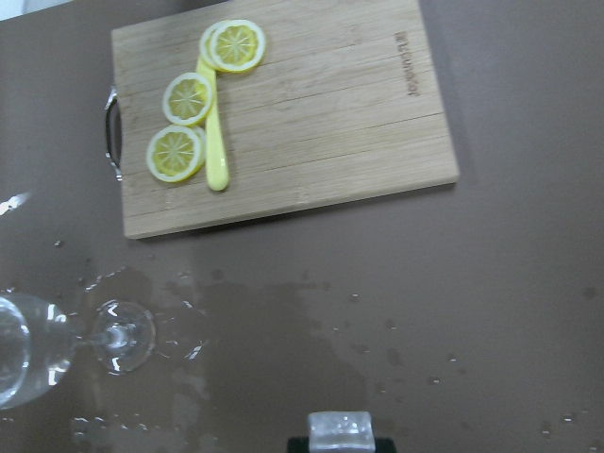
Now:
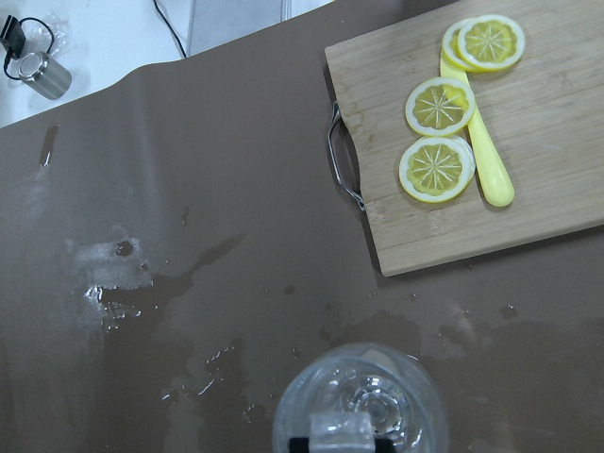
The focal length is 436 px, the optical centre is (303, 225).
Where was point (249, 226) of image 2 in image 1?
[35, 187]
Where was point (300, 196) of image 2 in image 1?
[79, 165]
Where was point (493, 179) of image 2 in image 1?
[214, 167]
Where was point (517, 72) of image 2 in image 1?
[255, 75]
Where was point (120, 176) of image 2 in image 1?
out of view
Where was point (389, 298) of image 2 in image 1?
[134, 257]
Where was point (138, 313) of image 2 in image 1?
out of view
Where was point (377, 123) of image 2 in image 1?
[142, 107]
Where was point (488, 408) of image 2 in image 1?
[189, 345]
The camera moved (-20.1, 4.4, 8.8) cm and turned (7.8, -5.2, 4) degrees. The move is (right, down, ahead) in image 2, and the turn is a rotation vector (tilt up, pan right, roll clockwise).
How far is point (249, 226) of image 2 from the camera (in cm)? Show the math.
In image 1: (35, 187)
Lens distortion: small
Without the rotation = (35, 187) rotated by (-7.8, 5.2, -4) degrees = (87, 263)
Disparity in x = 87 − 249 = -162 px
Pixels from centre = 87 − 303 = -216 px
Depth = (focal length × move right − pixels from centre × move ahead) ÷ disparity = (436 × (-20.1) − (-216) × 8.8) ÷ (-162) = (-8763.6 − (-1900.8)) ÷ (-162) = -6862.8 ÷ (-162) = 42.4 cm
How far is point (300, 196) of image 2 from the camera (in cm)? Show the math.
In image 1: (79, 165)
Lens distortion: small
Without the rotation = (79, 165) rotated by (-7.8, 5.2, -4) degrees = (127, 240)
Disparity in x = 127 − 300 = -173 px
Pixels from centre = 127 − 303 = -176 px
Depth = (focal length × move right − pixels from centre × move ahead) ÷ disparity = (436 × (-20.1) − (-176) × 8.8) ÷ (-173) = (-8763.6 − (-1548.8)) ÷ (-173) = -7214.8 ÷ (-173) = 41.7 cm
